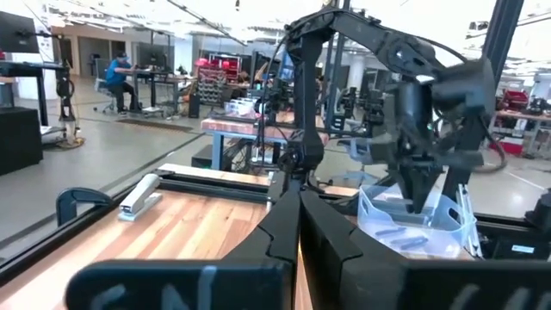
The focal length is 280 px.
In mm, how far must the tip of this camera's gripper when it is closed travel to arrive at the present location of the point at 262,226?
38

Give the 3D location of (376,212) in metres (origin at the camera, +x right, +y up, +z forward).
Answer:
(0.194, -0.107, 0.542)

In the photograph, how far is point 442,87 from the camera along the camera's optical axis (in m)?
0.432

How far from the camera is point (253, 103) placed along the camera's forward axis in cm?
194.5

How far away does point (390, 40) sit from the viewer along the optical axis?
0.493 m

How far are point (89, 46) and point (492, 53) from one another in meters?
6.004

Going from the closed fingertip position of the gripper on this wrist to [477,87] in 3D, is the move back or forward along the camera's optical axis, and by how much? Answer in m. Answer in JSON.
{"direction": "forward", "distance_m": 0.285}

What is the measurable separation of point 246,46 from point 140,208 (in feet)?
16.287

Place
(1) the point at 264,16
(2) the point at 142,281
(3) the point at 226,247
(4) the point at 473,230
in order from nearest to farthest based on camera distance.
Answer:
(2) the point at 142,281 < (3) the point at 226,247 < (4) the point at 473,230 < (1) the point at 264,16

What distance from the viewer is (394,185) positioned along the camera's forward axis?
63.7cm

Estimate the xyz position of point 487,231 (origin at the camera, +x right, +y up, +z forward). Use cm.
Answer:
(48.4, -17.0, 63.4)

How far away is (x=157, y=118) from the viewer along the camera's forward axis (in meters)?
5.328

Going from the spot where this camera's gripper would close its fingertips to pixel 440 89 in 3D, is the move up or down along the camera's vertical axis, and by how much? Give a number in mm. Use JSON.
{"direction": "up", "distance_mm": 126}

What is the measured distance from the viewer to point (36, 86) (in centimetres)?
349.8

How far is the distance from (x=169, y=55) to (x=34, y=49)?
6.530 ft

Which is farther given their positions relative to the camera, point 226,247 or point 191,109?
point 191,109

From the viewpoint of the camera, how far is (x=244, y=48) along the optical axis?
5.060m

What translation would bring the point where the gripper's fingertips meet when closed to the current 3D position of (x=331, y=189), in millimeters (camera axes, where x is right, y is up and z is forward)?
(134, -64, 626)

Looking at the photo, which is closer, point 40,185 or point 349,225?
point 349,225

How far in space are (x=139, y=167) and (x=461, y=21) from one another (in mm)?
4822

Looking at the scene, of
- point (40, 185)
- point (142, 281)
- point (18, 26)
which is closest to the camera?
point (142, 281)

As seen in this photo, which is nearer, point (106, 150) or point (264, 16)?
point (106, 150)

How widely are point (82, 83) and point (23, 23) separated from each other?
185.8 centimetres

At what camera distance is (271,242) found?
66mm

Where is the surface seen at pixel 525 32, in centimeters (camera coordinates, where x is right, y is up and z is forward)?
(355.8, 179.2, 396.1)

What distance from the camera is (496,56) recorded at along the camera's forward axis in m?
0.535
